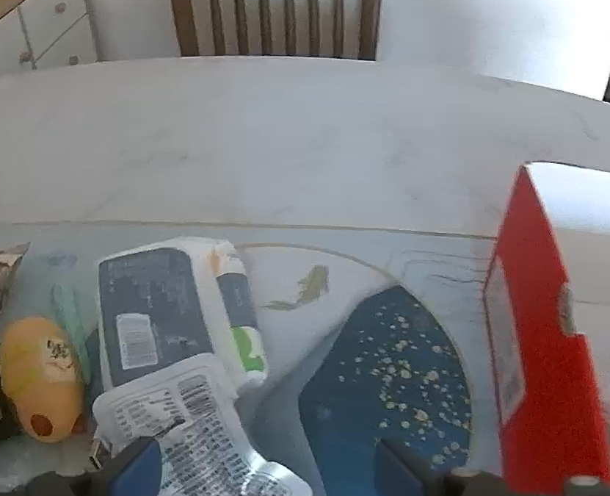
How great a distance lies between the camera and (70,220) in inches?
16.50

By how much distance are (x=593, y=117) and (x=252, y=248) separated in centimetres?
43.2

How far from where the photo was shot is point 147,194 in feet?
1.45

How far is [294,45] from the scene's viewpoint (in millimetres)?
1187

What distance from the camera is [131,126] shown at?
518 mm

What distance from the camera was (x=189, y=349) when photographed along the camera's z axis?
0.28m

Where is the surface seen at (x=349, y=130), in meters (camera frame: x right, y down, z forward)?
(0.041, -0.110, 0.506)

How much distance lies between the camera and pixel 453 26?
1.17m

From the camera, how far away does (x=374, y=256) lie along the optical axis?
38.6 cm

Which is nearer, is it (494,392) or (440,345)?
(494,392)

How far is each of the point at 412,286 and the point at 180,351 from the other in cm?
16.6

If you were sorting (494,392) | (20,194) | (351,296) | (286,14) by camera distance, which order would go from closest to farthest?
(494,392) → (351,296) → (20,194) → (286,14)

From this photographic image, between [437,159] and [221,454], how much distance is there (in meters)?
0.33

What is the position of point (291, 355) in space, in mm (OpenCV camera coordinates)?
(-8, 64, 326)

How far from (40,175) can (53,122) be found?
10.1cm

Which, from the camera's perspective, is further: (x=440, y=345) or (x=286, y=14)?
(x=286, y=14)

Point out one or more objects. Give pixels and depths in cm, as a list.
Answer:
- yellow packet (40,378): 26.0 cm
- sideboard (18,18): 87.2 cm
- wooden chair (275,3): 112.5 cm
- dark blue wipes pack (154,319): 29.0 cm
- red box (539,348): 24.5 cm
- white printed pouch (224,466): 24.1 cm

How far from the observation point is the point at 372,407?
300 millimetres
